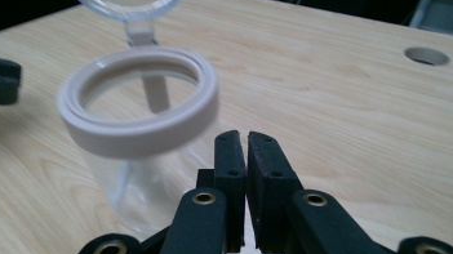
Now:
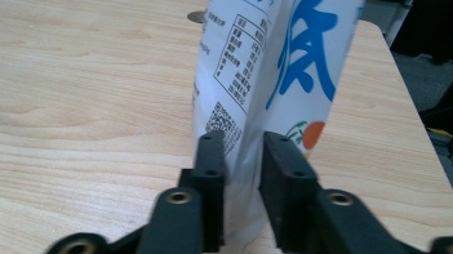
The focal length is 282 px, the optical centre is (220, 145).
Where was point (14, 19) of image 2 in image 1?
[231, 42]
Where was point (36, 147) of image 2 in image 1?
hidden
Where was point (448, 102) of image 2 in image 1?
out of view
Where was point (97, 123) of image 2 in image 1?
[344, 178]
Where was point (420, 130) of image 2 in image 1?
out of view
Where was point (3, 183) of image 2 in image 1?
hidden
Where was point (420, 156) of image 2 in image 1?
out of view
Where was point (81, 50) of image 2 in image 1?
[302, 84]
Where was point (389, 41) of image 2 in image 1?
out of view
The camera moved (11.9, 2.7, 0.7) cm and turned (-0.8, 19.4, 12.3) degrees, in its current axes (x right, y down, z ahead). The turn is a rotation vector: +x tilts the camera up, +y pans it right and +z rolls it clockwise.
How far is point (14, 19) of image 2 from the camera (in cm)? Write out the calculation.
In image 1: (231, 42)
Lens distortion: small
Without the rotation = (231, 42) rotated by (0.8, -19.4, -12.3) degrees = (109, 42)
Parallax in x = 109 - 14 = 95 px
Pixels from centre = 109 - 220 = -111 px
Depth = (focal length * move right - pixels from centre * move ahead) / parallax = (282 * 11.9 - (-111) * 0.7) / 95 = (3355.8 - (-77.7)) / 95 = 3433.5 / 95 = 36.1 cm
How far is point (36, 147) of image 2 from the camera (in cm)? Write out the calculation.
In image 1: hidden, so can't triangulate
Estimated depth: about 20.1 cm
